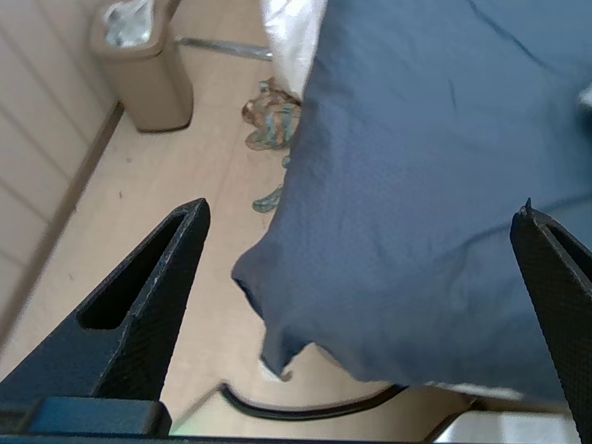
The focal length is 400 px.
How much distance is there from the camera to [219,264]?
121.2 cm

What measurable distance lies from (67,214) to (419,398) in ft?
3.87

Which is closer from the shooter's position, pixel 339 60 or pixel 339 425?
pixel 339 60

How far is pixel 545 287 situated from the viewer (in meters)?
0.10

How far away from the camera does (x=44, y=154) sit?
1.20 m

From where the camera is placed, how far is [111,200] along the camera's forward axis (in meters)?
1.35

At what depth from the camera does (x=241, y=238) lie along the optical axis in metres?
1.25

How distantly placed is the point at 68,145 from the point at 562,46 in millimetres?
1315

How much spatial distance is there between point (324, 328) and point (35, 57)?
3.702 ft

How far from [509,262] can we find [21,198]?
1228 mm

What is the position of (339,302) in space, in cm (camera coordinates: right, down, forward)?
(4.8, 8.8, 43.6)

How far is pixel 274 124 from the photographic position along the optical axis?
4.440 ft

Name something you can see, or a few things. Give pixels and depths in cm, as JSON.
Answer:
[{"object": "floor", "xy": [199, 185], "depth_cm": 135.8}]

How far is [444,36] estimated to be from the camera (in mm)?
543

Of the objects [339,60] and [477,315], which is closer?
[477,315]

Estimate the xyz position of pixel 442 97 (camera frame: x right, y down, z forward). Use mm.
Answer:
(184, -157, 490)

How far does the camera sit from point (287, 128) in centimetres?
135.2

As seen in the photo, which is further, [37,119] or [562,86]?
[37,119]
